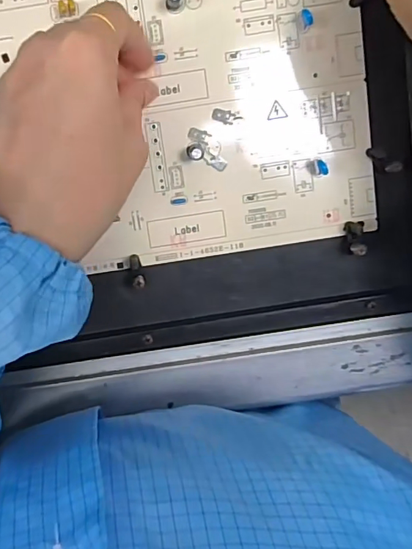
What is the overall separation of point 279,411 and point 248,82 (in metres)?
0.20

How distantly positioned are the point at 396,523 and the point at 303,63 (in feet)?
0.74

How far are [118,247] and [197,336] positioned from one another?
7.4 cm

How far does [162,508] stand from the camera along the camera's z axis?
183 millimetres

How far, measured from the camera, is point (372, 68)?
27.3 centimetres

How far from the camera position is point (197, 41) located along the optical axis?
257 mm

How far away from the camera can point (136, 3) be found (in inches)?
9.69

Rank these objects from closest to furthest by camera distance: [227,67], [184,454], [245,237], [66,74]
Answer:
[66,74], [184,454], [227,67], [245,237]

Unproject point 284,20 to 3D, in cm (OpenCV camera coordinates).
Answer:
(4.4, -14.5, 26.1)

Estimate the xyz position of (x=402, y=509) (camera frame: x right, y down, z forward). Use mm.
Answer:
(72, 87, 201)

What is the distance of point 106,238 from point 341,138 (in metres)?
0.15

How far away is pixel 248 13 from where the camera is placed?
0.843ft

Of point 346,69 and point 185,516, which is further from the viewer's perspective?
point 346,69

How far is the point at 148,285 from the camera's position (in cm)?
28.8

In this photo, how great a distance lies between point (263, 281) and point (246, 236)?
0.03 m

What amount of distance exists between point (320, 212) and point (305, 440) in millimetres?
133

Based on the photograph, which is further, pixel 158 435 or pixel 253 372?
pixel 253 372

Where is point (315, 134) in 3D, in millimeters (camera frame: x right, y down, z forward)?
(63, -84, 281)

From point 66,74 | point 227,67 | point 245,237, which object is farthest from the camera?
point 245,237

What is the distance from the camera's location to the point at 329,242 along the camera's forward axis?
30.0cm

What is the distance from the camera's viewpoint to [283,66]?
0.27 meters

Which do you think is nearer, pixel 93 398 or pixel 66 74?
pixel 66 74

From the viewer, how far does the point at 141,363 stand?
29.8 cm
